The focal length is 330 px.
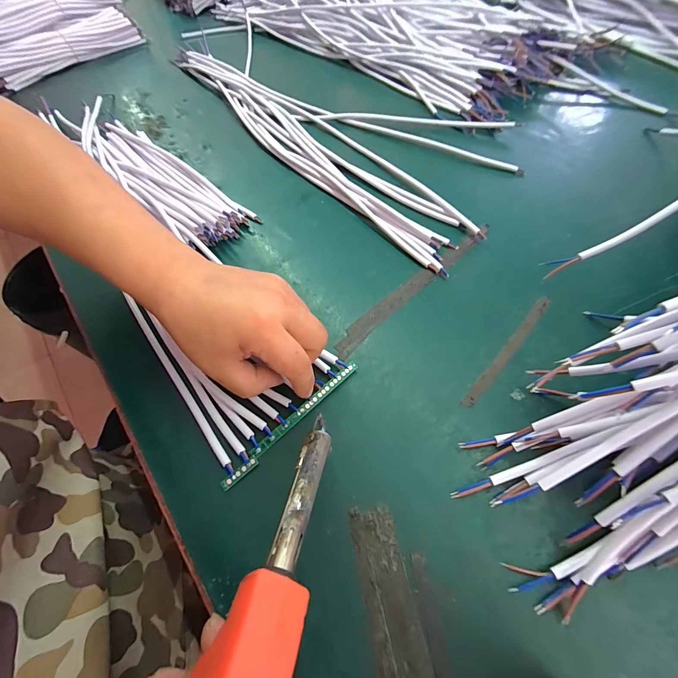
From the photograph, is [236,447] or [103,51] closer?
[236,447]

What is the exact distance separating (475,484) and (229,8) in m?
1.048

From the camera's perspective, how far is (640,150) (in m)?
0.427

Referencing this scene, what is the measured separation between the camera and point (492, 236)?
0.353m

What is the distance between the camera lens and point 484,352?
28.4cm

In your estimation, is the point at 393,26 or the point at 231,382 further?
the point at 393,26

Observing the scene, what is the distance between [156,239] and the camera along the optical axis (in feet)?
0.745

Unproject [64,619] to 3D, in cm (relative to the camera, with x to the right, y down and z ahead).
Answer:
(-15.9, 16.3, 19.3)

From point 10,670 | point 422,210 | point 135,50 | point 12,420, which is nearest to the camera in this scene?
point 10,670

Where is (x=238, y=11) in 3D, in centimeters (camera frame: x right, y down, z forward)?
(-21.9, -71.2, 72.3)

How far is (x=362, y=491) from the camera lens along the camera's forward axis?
233mm

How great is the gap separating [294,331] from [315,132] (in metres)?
0.395

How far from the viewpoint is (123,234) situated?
0.221 meters

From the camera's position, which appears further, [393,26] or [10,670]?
[393,26]

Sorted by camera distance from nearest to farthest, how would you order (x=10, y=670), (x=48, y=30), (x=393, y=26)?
1. (x=10, y=670)
2. (x=393, y=26)
3. (x=48, y=30)

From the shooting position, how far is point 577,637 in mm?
188

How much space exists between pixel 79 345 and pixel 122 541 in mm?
983

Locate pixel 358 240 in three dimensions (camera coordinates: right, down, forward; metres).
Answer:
(0.021, -0.109, 0.367)

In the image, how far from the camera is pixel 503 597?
198mm

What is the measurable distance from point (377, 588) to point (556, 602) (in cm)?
10.3

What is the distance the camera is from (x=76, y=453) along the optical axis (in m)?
0.257

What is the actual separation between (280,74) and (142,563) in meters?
0.826

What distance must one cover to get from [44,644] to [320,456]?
0.181 m
